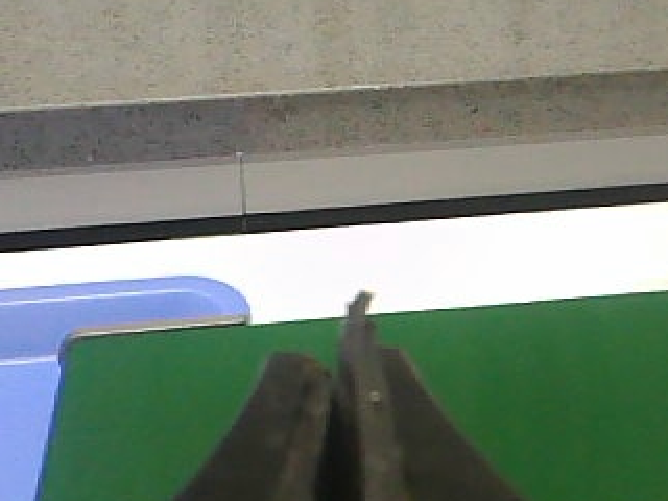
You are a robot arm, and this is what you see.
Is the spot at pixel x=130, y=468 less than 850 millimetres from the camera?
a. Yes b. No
a
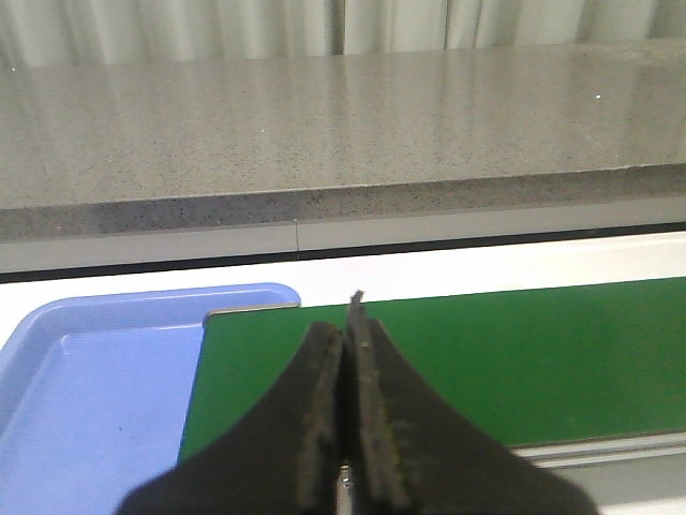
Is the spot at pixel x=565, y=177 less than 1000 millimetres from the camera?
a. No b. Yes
b
